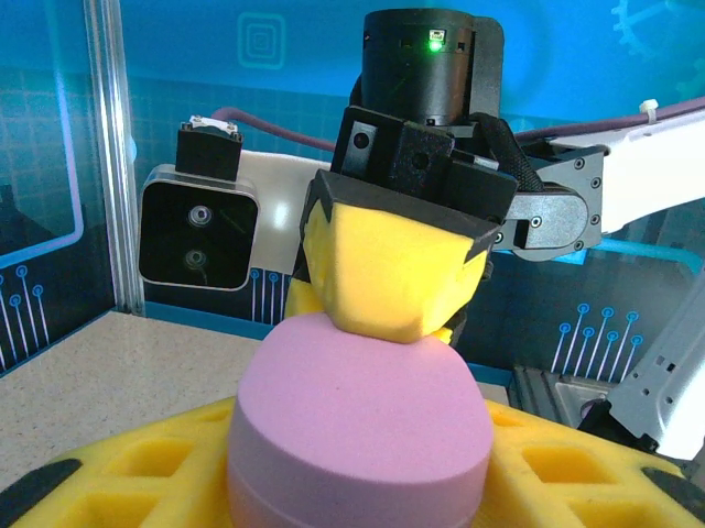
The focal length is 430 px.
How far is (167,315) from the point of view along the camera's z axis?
83.4cm

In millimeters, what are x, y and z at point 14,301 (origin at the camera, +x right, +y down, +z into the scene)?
(-491, 56, 617)

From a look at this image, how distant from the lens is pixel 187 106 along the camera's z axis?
0.699 m

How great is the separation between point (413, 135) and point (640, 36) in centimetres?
58.8

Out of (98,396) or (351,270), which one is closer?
(351,270)

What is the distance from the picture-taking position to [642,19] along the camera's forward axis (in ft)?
1.773

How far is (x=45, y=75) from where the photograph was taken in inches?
23.89

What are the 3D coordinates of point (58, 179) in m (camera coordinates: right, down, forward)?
(-0.453, -0.129, 0.654)

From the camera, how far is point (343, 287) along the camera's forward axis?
0.086m

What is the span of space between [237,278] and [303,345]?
0.105m

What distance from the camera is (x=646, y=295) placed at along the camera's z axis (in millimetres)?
650

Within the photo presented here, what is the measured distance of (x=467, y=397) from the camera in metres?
0.065

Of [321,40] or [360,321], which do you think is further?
[321,40]

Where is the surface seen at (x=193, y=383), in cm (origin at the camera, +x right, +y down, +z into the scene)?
(-22.9, 17.3, 61.4)

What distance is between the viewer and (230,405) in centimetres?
8.1

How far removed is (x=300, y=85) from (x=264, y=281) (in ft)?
1.110

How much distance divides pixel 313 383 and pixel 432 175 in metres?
0.106

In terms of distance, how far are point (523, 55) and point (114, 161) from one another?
0.668m

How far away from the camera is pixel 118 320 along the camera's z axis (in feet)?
2.474

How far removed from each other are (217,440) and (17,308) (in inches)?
28.69

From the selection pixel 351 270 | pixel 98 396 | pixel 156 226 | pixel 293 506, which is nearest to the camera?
pixel 293 506

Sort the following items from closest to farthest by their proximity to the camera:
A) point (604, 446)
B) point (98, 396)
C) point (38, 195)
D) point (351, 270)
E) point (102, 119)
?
point (604, 446)
point (351, 270)
point (98, 396)
point (38, 195)
point (102, 119)

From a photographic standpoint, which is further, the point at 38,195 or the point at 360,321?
the point at 38,195
